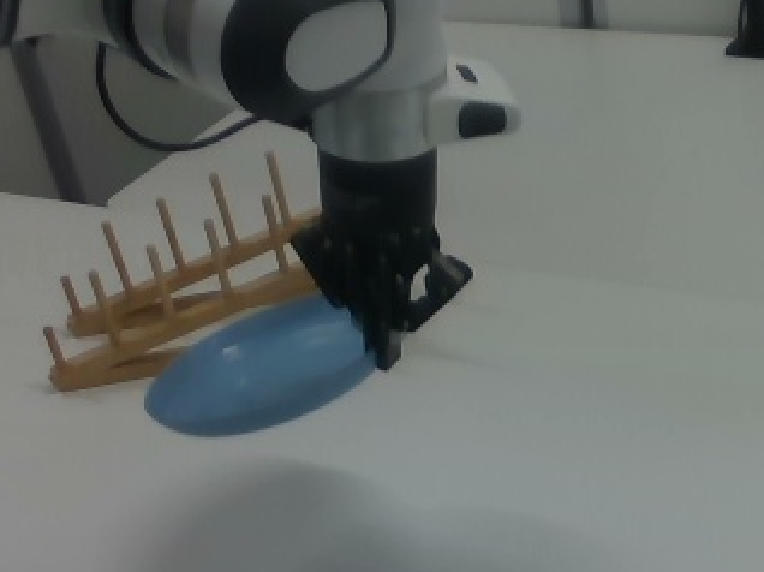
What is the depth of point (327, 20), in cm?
76.6
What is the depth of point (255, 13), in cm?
74.6
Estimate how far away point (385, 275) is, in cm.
95.2
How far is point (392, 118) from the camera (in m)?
0.86
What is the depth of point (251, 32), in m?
0.75
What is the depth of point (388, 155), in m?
0.88
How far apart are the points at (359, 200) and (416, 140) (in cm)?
5.5
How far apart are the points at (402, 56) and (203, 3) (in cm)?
13.2
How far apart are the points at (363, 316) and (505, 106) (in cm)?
18.4
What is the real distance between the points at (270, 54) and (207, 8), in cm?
3.9
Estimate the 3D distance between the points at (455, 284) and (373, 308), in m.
0.08
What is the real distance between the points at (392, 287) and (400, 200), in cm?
7.6
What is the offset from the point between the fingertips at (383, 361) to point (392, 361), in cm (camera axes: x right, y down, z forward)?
0.8, 0.0, -1.4
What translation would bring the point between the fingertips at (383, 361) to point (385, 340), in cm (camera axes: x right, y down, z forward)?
0.4, -1.5, -2.5
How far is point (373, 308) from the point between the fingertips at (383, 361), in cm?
4.6
